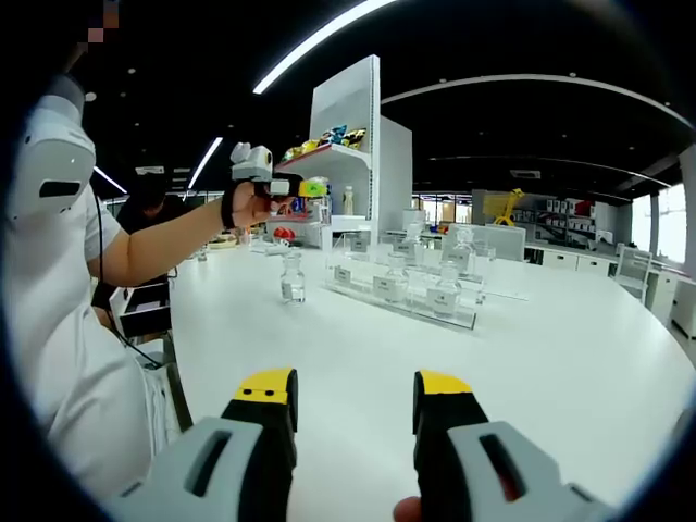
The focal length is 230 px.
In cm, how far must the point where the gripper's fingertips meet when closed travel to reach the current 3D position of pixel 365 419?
8.3

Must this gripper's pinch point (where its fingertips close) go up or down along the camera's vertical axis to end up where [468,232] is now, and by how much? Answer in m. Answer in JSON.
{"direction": "up", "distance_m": 0.108}

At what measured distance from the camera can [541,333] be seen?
272 millimetres

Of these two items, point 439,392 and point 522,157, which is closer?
point 439,392

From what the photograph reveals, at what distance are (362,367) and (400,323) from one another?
0.424ft

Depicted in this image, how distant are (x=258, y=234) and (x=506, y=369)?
1698 millimetres

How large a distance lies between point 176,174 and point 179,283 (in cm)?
697.1

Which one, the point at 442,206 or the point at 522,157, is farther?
the point at 442,206

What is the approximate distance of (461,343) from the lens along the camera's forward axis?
10.97 inches

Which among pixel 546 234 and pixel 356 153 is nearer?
pixel 356 153

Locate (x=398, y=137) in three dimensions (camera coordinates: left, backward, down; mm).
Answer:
(-648, -3256, -2006)

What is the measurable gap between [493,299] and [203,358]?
21.30 inches

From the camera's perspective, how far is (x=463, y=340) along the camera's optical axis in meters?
0.28

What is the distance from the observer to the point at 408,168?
3498mm

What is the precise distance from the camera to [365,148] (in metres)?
1.25

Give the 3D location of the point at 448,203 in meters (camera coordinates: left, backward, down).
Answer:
(-2.259, -5.296, -1.465)

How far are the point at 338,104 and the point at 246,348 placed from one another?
1.68m

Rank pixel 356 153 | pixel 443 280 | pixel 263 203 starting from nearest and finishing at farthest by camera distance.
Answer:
pixel 443 280 → pixel 263 203 → pixel 356 153

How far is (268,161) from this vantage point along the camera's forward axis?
385 millimetres

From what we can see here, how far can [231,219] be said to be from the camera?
37.8 cm

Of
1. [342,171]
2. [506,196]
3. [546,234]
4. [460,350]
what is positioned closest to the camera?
[460,350]

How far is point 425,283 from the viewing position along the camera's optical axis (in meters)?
0.39

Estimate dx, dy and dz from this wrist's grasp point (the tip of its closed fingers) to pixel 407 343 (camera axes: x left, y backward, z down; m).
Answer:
(-0.054, -0.161, 0.052)

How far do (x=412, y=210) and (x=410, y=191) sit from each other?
0.99 meters

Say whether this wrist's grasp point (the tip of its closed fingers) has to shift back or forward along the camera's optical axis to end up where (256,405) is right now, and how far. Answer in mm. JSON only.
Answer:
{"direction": "back", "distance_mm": 59}

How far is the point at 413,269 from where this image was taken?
0.41 metres

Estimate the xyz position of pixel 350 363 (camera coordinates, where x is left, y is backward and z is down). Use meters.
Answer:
(0.008, -0.242, 0.115)
